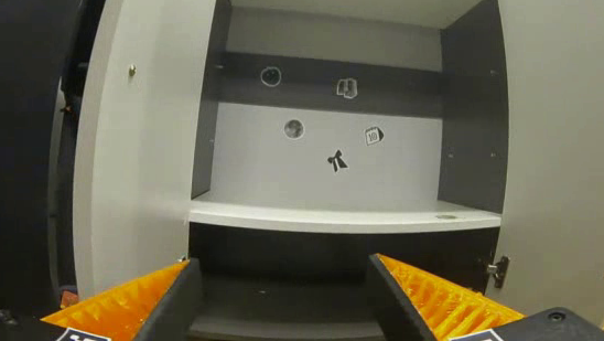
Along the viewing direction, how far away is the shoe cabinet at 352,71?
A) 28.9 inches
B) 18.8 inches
A
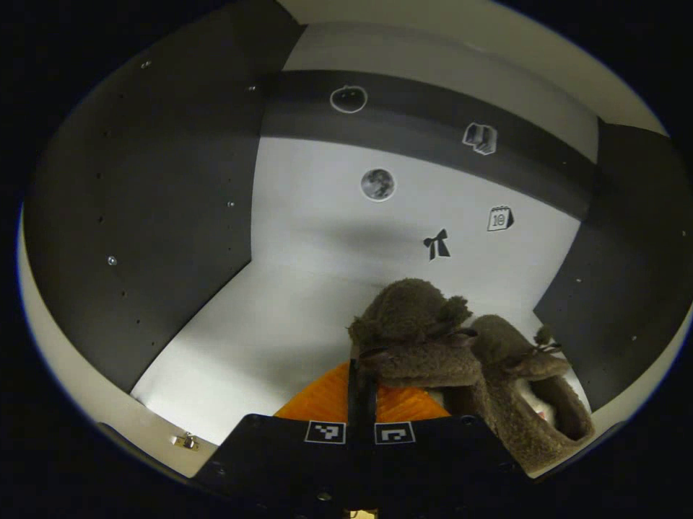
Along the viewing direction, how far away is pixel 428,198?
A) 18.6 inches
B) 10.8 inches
B
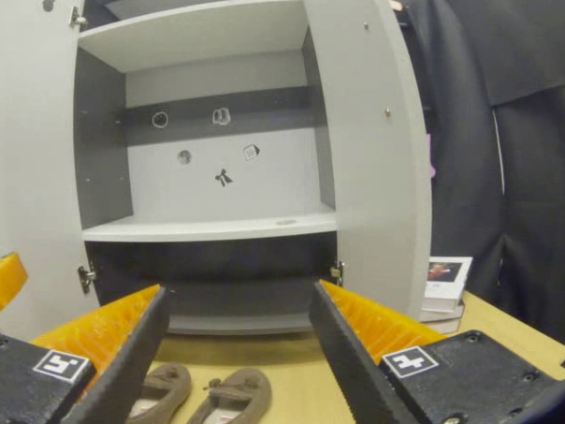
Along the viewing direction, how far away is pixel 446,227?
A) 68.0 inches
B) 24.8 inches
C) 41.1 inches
C
